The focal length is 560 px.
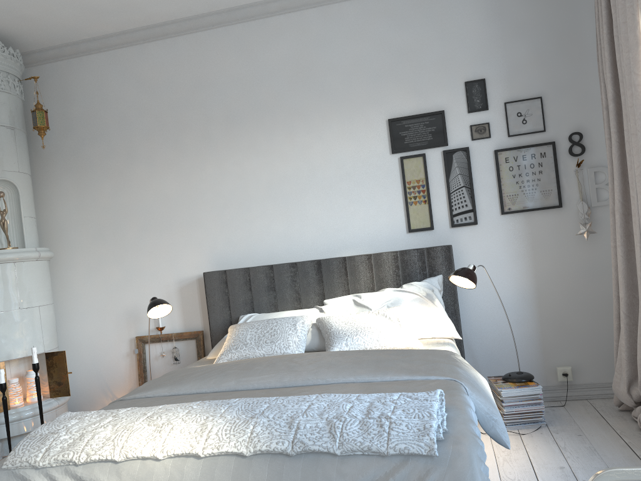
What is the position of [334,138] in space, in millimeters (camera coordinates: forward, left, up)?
(3769, -96, 760)

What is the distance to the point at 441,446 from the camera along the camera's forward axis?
5.13 ft

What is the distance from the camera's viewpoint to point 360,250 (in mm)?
3750

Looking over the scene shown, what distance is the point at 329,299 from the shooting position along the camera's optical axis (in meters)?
3.63

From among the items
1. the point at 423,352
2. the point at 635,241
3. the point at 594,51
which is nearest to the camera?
the point at 423,352

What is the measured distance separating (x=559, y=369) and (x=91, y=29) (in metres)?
3.87

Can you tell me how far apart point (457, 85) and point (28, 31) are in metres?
2.92

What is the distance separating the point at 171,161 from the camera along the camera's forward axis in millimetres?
4020

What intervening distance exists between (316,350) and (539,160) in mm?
1832

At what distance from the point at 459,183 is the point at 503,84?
0.67 meters

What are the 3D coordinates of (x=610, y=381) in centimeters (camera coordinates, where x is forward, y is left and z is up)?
(345, -180, -81)

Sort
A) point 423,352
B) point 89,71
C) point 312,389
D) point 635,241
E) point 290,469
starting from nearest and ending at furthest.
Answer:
point 290,469 < point 312,389 < point 423,352 < point 635,241 < point 89,71

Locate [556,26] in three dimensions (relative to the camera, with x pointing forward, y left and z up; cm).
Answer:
(346, -147, 140)

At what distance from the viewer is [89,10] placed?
142 inches

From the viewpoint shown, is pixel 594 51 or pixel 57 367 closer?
pixel 594 51

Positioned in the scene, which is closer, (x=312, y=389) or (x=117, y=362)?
(x=312, y=389)

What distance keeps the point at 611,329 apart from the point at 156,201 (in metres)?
3.18

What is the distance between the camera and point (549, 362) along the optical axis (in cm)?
352

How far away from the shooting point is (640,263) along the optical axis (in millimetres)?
2783

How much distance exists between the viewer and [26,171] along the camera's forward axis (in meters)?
3.90

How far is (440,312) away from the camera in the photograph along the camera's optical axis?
3250 millimetres

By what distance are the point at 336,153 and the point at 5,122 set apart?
7.37ft

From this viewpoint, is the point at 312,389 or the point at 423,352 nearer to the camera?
the point at 312,389
